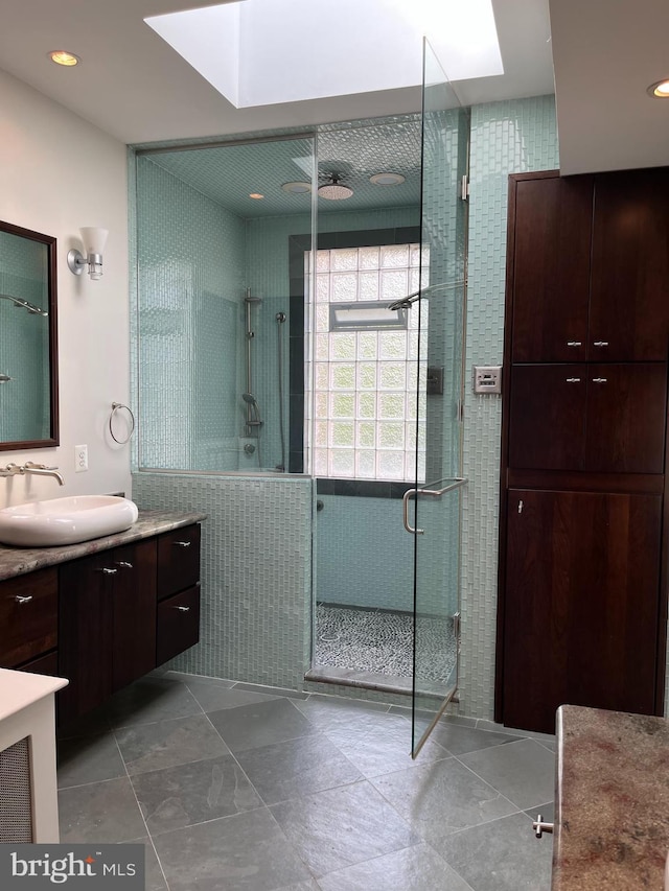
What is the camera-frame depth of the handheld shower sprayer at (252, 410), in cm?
320.1
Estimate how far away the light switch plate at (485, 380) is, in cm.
274.8
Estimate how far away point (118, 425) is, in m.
3.177
